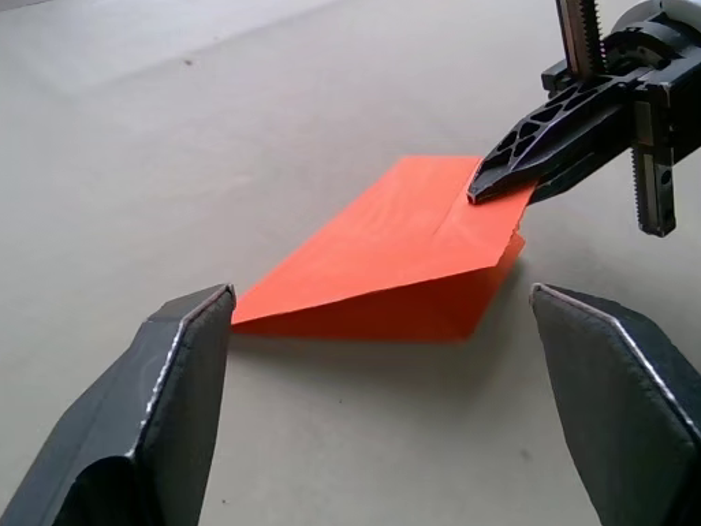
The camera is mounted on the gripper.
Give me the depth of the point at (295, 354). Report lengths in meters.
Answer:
0.20 meters
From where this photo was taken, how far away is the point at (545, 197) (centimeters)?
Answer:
22 centimeters
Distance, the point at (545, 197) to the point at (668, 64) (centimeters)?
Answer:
7 centimeters
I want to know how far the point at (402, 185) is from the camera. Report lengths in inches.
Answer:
10 inches
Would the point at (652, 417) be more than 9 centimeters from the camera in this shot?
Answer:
no
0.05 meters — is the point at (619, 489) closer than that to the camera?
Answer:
no
